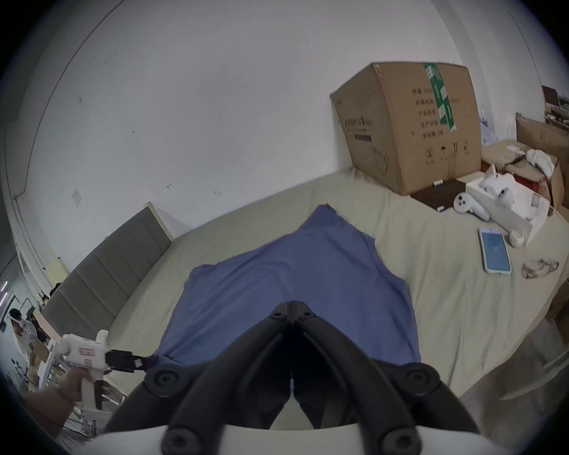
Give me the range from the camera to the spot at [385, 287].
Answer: Roughly 0.333 m.
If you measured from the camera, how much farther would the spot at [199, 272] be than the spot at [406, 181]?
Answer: Roughly 0.116 m.
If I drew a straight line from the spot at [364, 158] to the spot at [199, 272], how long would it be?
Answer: Roughly 0.968 m.
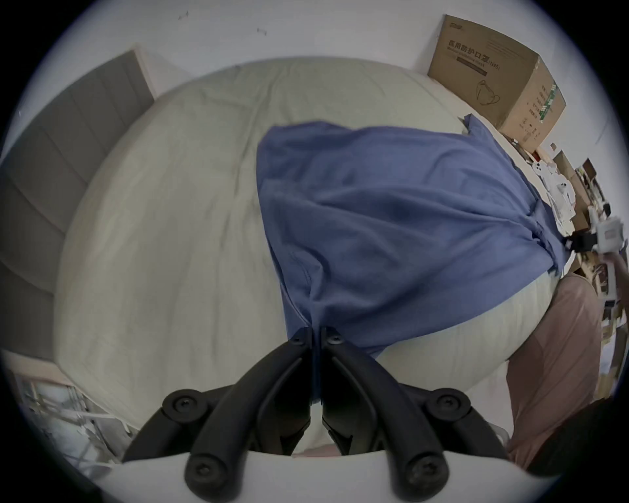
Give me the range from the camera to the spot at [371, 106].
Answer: Roughly 0.291 m.
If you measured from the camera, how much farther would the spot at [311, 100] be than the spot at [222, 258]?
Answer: Roughly 0.126 m.
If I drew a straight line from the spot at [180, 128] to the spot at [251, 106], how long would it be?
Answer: Roughly 0.165 m.
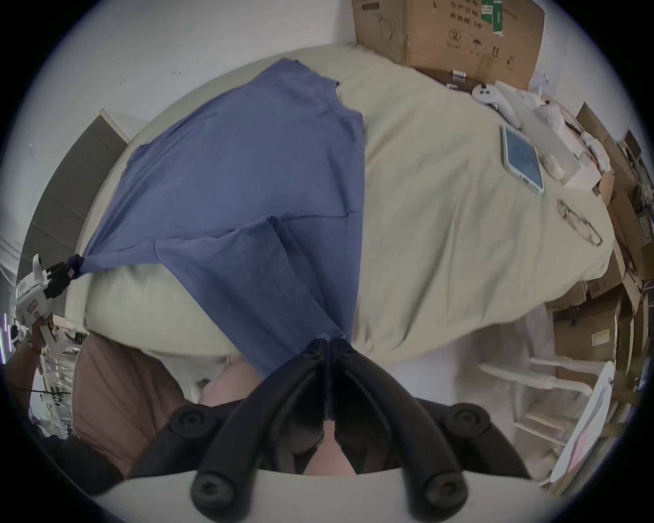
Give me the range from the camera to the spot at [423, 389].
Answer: Roughly 0.466 m.
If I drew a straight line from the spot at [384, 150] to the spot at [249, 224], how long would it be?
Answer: Roughly 0.164 m.
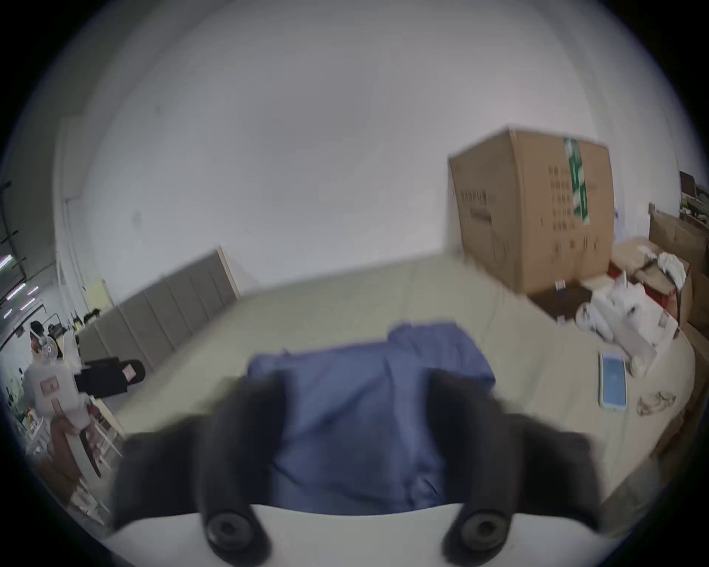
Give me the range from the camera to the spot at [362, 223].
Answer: Roughly 1.120 m.
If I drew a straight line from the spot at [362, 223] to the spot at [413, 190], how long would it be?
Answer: Roughly 0.331 m.
